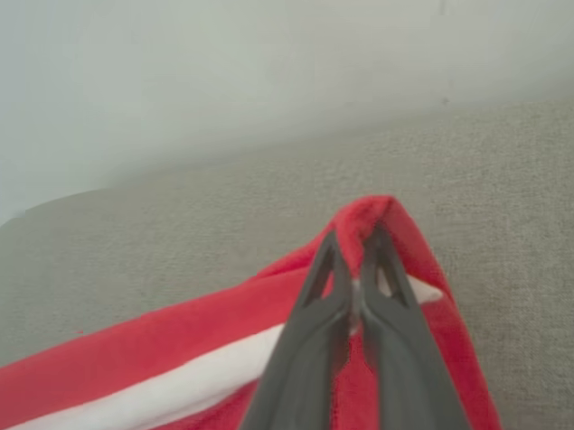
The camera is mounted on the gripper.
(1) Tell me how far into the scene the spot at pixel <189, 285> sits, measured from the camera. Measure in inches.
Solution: 12 in
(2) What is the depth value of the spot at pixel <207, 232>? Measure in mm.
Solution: 336 mm
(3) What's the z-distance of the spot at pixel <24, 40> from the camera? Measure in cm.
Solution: 52 cm
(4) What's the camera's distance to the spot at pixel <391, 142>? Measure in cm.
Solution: 29 cm
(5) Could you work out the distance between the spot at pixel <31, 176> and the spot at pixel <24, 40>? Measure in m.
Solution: 0.27 m
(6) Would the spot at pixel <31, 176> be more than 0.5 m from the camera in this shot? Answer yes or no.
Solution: Yes
